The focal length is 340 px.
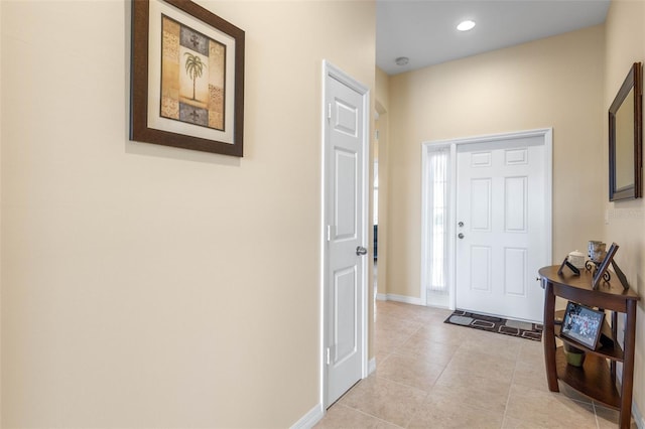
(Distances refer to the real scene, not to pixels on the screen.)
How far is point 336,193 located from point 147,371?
4.47 ft

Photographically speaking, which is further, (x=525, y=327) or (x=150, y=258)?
(x=525, y=327)

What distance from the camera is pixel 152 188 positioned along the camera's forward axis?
1151 millimetres

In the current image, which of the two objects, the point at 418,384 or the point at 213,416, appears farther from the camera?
the point at 418,384

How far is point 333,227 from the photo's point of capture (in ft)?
6.89

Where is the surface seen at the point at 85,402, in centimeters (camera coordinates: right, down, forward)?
(-70, 55, 101)

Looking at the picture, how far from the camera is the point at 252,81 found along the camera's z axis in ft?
5.08

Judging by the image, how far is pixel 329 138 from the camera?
6.73 ft

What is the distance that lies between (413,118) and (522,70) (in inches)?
48.6

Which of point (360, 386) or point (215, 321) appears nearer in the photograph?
point (215, 321)

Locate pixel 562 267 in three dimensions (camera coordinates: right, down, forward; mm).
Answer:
(1702, 375, 2426)

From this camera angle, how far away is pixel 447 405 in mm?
2123

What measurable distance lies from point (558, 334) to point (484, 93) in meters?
2.70

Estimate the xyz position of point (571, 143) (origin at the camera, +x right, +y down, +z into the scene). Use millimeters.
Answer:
(2478, -706, 3404)

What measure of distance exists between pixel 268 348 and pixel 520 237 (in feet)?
10.5

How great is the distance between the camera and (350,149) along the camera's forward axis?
228cm

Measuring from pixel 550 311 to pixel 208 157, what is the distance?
7.56 feet

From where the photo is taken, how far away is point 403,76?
4.42m

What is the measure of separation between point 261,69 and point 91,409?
4.71 feet

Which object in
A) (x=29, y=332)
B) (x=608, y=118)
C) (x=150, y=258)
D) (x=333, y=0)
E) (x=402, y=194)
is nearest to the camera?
(x=29, y=332)

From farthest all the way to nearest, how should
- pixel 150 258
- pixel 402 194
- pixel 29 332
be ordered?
1. pixel 402 194
2. pixel 150 258
3. pixel 29 332

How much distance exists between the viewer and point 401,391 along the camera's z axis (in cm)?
228

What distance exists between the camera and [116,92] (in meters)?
1.04
